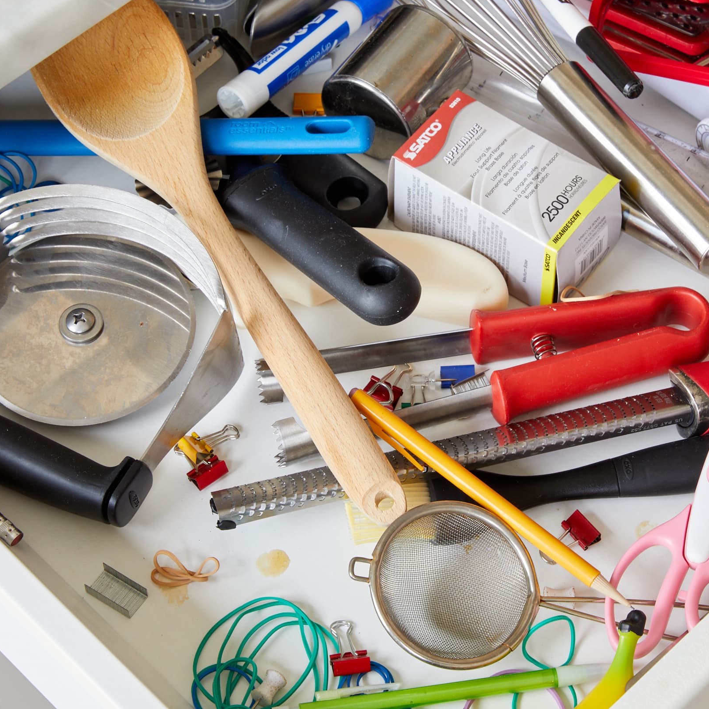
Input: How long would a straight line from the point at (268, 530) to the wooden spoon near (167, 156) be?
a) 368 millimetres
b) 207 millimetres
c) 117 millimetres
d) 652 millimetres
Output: b)
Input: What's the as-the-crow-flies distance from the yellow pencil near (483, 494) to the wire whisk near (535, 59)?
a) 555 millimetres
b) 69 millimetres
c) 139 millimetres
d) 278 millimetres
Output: d)
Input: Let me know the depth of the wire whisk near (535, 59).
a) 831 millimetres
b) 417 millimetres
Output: a)
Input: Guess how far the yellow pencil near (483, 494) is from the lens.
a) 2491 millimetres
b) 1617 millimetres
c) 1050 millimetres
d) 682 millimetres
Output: d)
